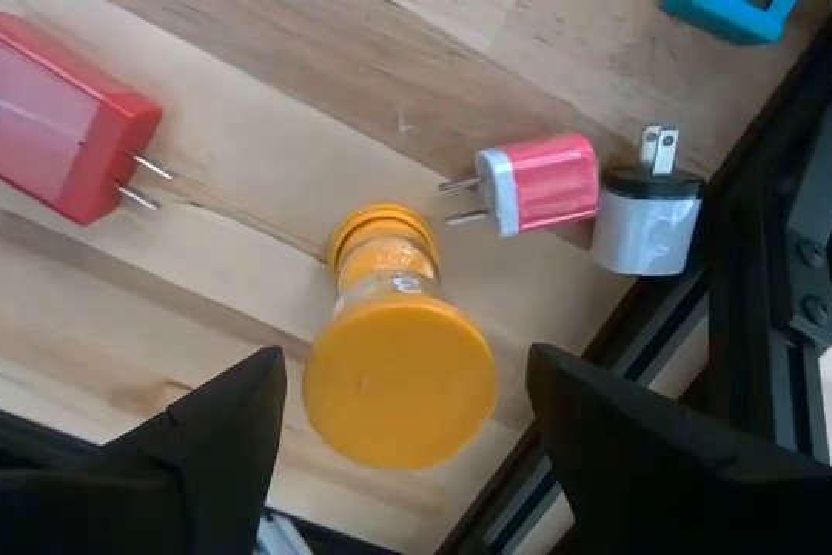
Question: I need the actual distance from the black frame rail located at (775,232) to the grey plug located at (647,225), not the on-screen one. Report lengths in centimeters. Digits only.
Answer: 3.8

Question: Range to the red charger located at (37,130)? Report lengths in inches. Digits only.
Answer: 6.1

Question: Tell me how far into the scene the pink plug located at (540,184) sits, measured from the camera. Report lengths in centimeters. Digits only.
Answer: 16.4

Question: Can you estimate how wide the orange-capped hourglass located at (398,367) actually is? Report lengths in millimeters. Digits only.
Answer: 34

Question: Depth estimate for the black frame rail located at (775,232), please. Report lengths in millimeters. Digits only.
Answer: 159

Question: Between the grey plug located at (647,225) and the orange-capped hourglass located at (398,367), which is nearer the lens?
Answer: orange-capped hourglass

